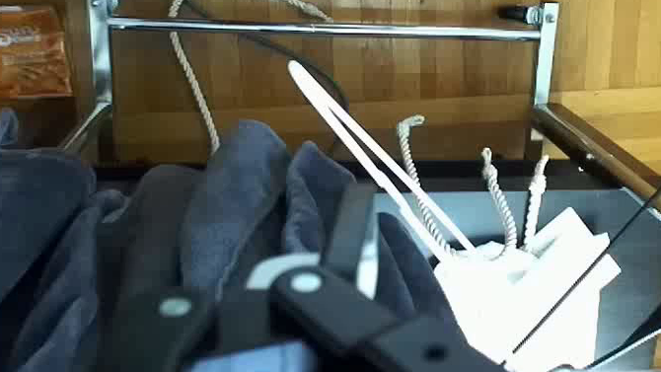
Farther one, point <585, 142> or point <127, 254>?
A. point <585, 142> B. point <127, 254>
A.
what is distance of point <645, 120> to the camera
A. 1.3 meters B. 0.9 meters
A.
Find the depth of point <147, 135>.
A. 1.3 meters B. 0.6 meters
A.
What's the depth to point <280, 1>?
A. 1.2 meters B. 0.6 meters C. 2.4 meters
A.
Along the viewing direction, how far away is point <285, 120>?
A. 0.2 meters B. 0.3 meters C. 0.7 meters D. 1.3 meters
D.
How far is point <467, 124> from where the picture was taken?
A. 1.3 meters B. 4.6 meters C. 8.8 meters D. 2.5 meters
A.
